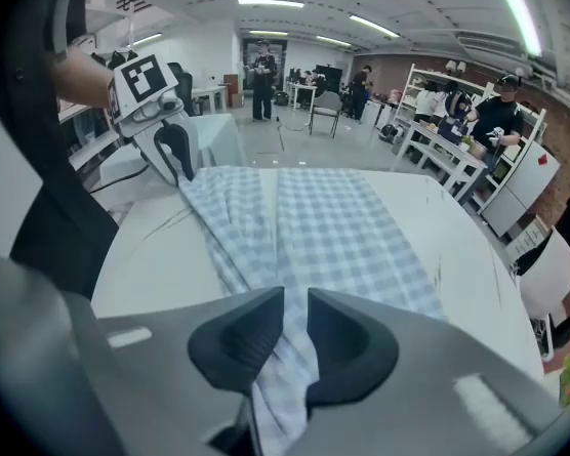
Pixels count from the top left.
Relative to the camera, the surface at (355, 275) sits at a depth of 159 millimeters.
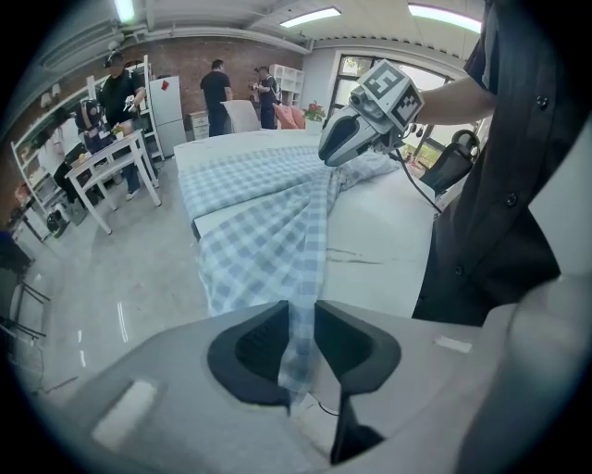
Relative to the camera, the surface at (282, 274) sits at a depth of 130 millimeters.
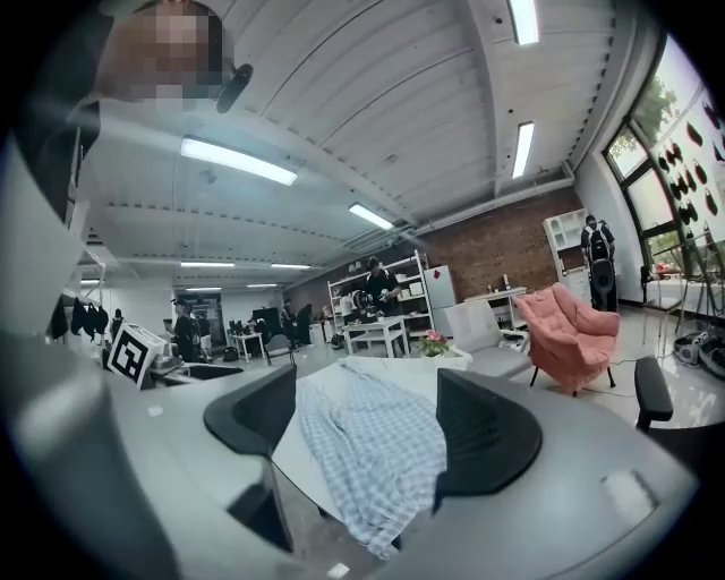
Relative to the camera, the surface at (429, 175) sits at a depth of 2439 millimeters.
